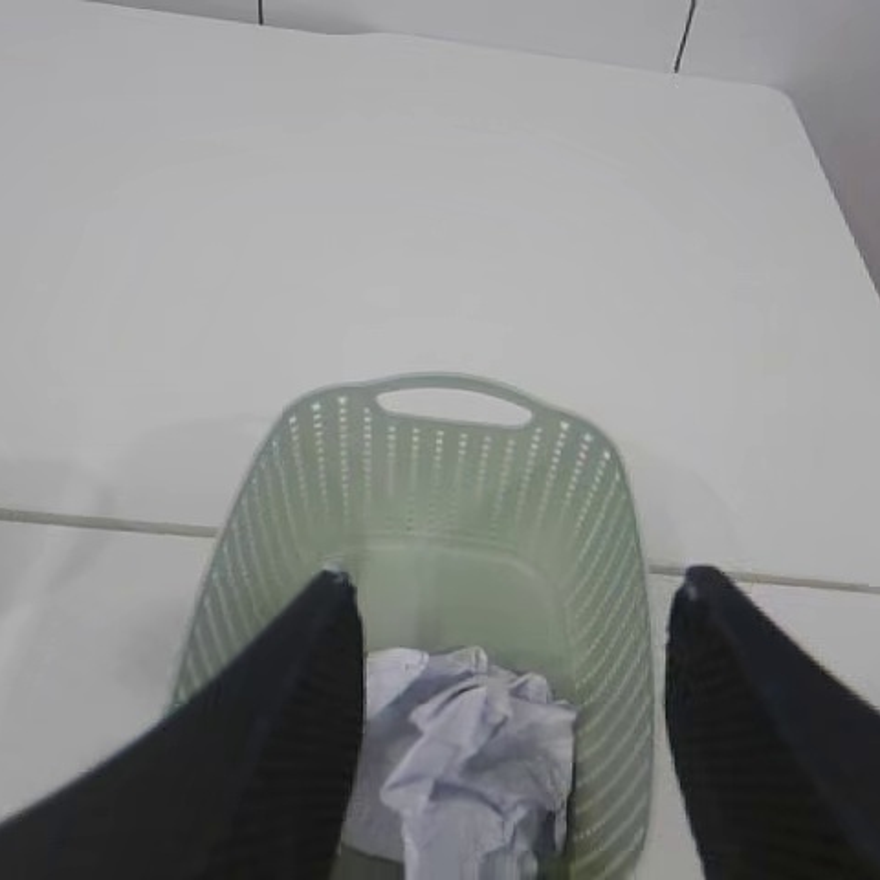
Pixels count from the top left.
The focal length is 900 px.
left/right shift for the crumpled paper @ (462, 763) (inches; use signs: + is right): -0.6
fingertip plane to the crumpled paper @ (462, 763) (inches): 4.7
